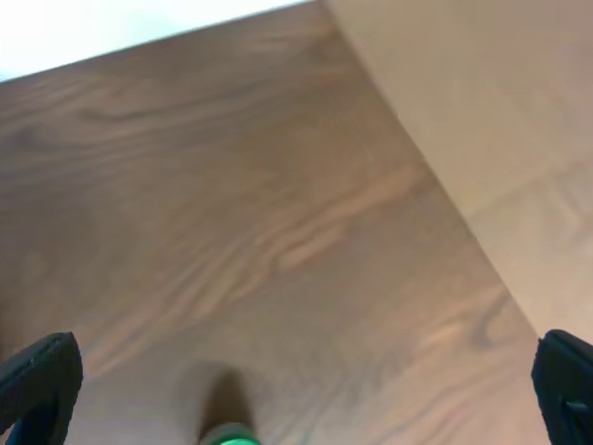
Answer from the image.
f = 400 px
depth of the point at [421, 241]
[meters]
0.549 meters.
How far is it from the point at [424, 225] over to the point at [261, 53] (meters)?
0.339 meters.
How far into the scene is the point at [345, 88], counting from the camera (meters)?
0.595 meters.
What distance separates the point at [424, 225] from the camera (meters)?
0.558 meters.
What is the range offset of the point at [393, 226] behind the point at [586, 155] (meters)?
0.162 meters.
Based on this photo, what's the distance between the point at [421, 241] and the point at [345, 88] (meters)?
0.253 meters.
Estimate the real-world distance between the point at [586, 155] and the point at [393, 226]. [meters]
0.236 meters.
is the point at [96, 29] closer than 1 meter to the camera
Yes.
